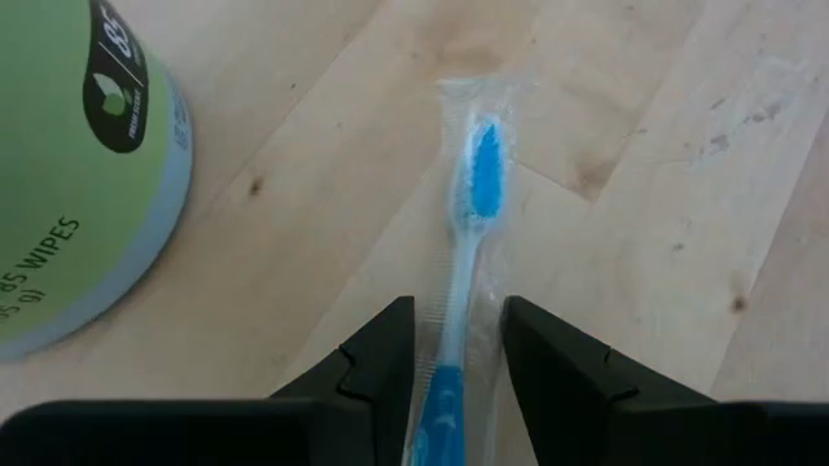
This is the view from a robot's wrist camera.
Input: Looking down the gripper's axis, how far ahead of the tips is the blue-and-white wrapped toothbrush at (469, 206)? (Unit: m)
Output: approx. 0.017 m
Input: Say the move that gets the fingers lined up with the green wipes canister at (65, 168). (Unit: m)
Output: left by 0.079 m / up by 0.040 m
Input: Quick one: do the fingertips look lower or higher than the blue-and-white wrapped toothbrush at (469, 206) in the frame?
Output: lower
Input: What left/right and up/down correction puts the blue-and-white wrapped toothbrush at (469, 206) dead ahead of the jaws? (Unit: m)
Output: right by 0.004 m / up by 0.023 m
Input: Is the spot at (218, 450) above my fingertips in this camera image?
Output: no
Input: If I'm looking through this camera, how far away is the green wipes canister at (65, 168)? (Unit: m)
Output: approx. 0.081 m
